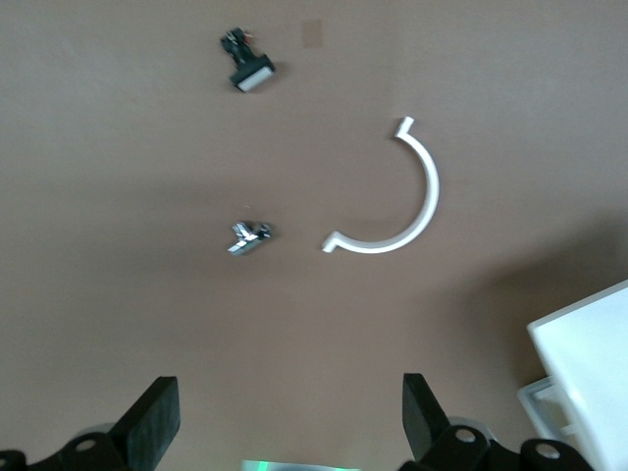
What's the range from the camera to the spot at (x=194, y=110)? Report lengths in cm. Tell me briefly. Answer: Approximately 47.2 centimetres.
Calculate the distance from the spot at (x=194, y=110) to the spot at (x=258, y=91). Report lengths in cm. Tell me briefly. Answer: roughly 8.4 centimetres
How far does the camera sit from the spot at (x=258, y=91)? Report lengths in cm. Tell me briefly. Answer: It's 46.2 centimetres away.
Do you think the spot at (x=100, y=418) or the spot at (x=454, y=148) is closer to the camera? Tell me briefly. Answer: The spot at (x=454, y=148) is the nearer one.
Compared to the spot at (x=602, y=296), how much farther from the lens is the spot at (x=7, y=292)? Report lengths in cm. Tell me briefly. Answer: The spot at (x=7, y=292) is farther by 20.3 centimetres.
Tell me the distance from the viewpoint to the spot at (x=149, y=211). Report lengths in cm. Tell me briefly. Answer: Somewhere near 51.2 centimetres.
